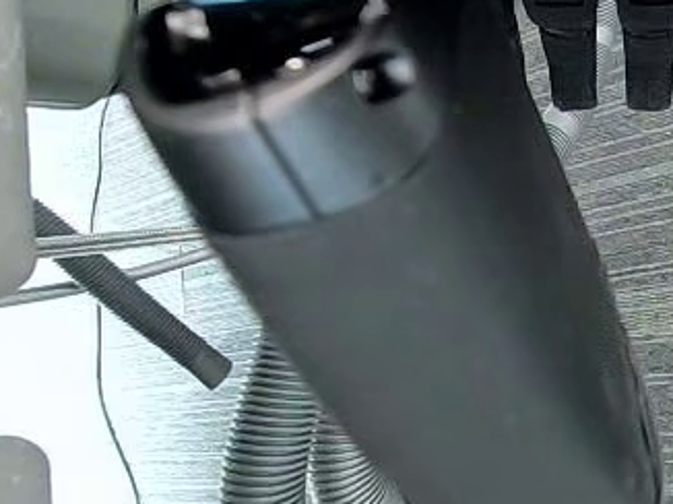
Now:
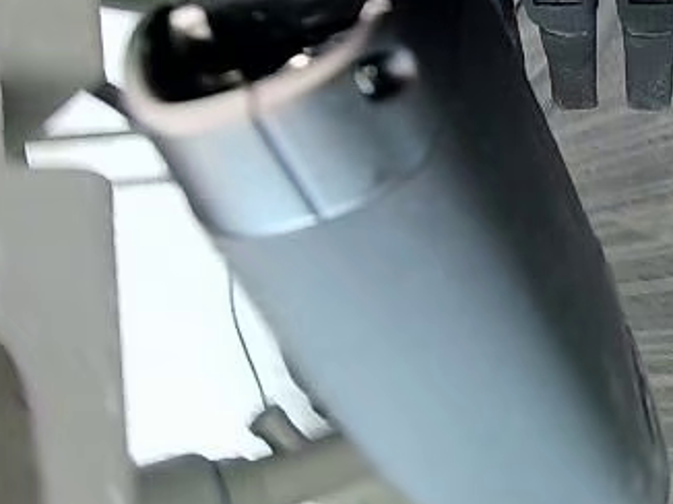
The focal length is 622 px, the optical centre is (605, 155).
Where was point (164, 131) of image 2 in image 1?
on the gripper
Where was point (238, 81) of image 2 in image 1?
on the gripper
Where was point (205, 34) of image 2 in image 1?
on the gripper
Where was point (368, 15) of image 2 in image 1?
on the gripper
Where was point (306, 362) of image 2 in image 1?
on the gripper
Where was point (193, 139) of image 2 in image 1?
on the gripper
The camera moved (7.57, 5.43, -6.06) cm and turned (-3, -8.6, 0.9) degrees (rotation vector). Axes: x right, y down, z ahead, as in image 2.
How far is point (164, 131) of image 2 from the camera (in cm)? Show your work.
Same point in image 1: it moves with the camera, so can't triangulate
Depth by eye ≈ 4.8 cm
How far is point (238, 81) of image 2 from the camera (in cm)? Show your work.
Same point in image 1: it moves with the camera, so can't triangulate
Depth by eye ≈ 5.6 cm
